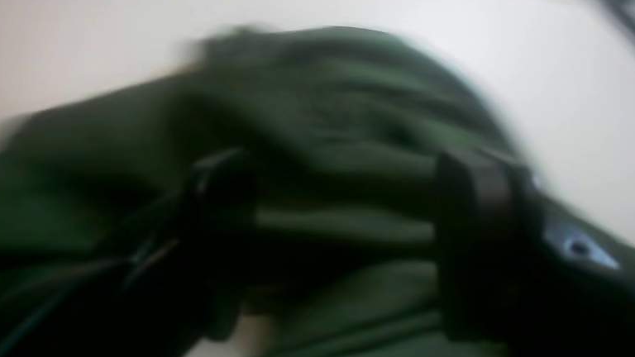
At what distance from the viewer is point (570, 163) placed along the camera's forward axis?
0.983 feet

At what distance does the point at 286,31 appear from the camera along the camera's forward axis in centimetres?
24.7

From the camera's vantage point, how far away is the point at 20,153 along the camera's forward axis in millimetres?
162

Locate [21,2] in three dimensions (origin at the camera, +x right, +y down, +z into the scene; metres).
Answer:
(-0.123, -0.074, 0.203)

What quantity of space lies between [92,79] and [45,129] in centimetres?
3.6

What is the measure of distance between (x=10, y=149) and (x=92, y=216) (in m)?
0.038

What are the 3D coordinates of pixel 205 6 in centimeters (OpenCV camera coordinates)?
(-5.6, -8.8, 24.1)

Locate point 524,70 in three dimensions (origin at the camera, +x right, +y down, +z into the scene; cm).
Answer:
(15.7, -8.1, 33.1)

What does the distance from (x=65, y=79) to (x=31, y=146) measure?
0.041m

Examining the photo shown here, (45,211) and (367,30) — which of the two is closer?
(45,211)

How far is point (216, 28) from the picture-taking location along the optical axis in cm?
23.5

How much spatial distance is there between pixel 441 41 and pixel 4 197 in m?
0.259

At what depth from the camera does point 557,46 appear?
0.369 m

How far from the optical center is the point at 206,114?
0.184m

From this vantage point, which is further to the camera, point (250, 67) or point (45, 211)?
point (250, 67)

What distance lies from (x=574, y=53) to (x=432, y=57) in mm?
192

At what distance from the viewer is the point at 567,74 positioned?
354 mm

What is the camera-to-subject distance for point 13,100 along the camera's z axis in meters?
0.180

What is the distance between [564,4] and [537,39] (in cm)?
8.6

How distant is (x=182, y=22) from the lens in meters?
0.229

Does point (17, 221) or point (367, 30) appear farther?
point (367, 30)
